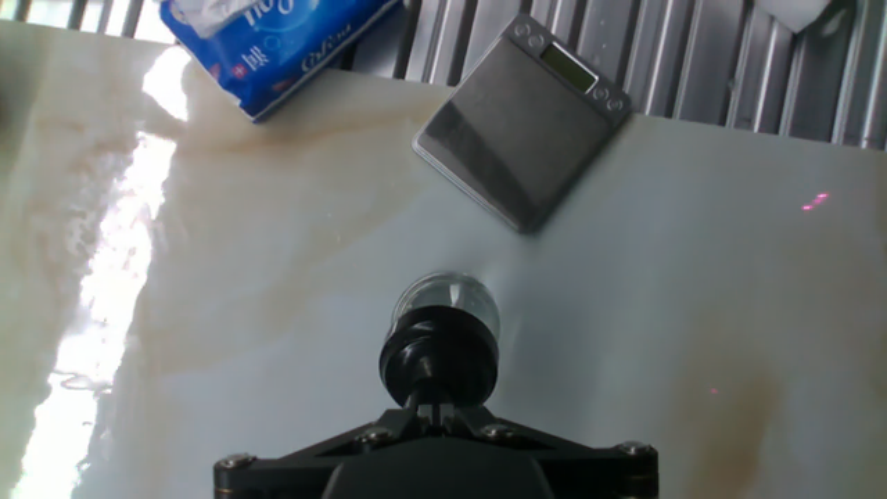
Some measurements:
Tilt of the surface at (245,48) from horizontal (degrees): 9°
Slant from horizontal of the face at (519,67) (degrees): 1°
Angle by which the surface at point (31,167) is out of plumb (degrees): 90°
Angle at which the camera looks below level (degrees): 86°
